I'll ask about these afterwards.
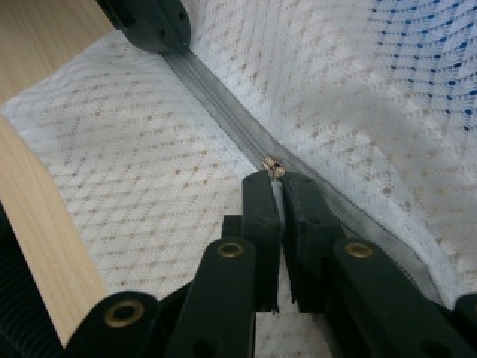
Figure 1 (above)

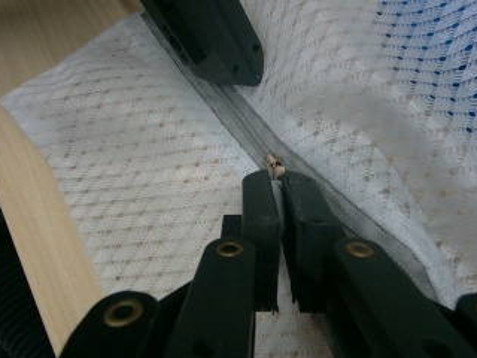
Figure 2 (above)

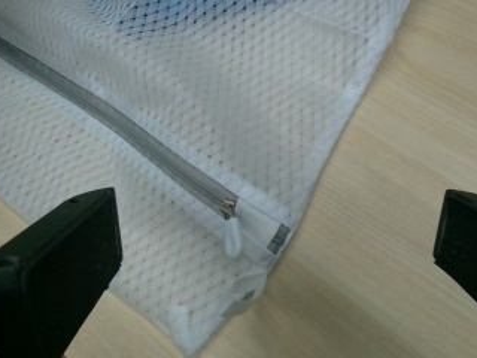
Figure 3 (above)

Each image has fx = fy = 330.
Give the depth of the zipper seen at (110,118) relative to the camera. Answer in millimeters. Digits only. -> 207
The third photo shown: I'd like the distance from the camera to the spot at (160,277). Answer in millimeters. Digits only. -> 171
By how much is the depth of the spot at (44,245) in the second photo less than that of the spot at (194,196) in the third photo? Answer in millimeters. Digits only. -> 53
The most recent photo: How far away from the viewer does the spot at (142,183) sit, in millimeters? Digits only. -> 190
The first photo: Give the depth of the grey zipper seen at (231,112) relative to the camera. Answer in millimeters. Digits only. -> 127
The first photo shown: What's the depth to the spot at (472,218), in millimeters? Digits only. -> 98
